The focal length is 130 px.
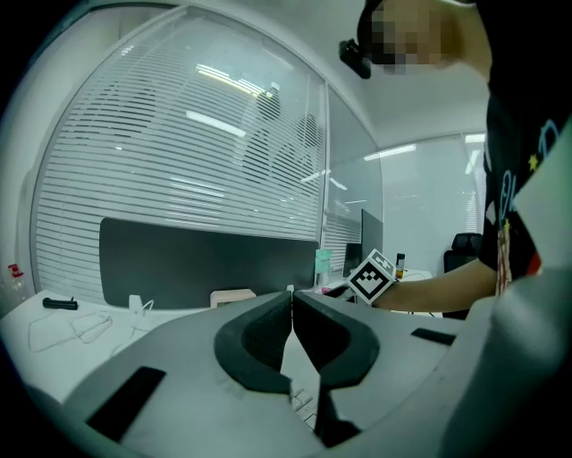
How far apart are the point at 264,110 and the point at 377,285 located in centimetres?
81.3

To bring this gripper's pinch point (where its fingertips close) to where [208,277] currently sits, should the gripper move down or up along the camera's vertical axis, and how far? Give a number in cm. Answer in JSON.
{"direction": "down", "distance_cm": 9.8}

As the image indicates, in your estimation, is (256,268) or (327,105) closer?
(256,268)

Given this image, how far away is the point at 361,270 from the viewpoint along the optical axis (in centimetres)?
22.1

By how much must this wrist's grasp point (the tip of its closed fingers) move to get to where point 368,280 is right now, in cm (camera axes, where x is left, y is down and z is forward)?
(-13.5, 4.1, 9.9)

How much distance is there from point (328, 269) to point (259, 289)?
411mm

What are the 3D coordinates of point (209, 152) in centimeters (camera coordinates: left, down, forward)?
(28.2, -27.1, 40.9)

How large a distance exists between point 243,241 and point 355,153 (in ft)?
4.098

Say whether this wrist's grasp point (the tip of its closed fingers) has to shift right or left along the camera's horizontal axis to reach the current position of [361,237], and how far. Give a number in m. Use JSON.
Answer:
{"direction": "right", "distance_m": 0.425}

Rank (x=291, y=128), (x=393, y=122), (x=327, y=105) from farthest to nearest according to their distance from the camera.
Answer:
(x=393, y=122)
(x=327, y=105)
(x=291, y=128)

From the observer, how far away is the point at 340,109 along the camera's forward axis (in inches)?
38.40

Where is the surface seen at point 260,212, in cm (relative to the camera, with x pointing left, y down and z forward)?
(11.2, -6.2, 54.2)

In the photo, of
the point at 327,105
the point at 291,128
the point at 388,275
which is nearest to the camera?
the point at 388,275

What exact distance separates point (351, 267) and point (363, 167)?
0.979 meters

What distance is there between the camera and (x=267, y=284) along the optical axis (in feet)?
1.590

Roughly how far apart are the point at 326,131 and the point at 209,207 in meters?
0.867

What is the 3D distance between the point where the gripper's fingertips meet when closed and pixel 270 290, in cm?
43.3

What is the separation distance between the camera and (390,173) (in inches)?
59.54

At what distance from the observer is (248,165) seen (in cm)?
50.8

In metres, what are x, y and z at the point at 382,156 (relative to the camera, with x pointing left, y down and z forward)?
(-1.364, -1.023, 1.589)

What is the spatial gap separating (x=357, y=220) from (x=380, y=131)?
1715 mm

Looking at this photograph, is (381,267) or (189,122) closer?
(381,267)

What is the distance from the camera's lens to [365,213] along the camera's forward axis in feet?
2.529

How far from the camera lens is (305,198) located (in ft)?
2.289

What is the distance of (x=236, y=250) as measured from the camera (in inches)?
16.29

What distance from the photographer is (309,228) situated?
717 millimetres

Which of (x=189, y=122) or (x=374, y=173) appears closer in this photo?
(x=189, y=122)
